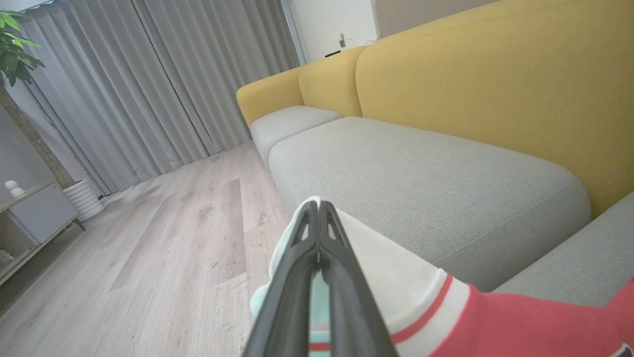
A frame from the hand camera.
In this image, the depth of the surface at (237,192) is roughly 180.0 cm.
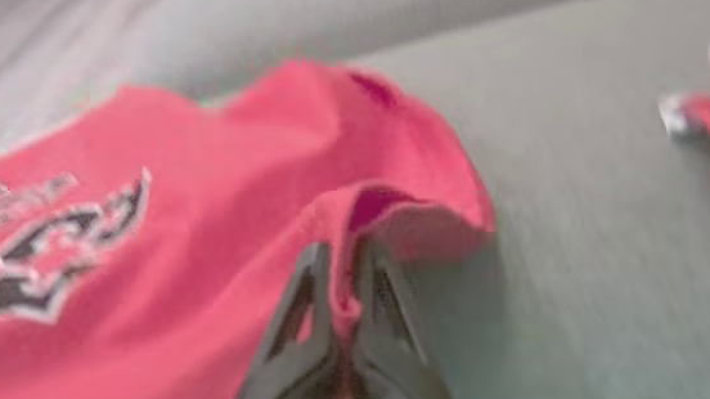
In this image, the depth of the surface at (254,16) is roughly 55.9 cm.
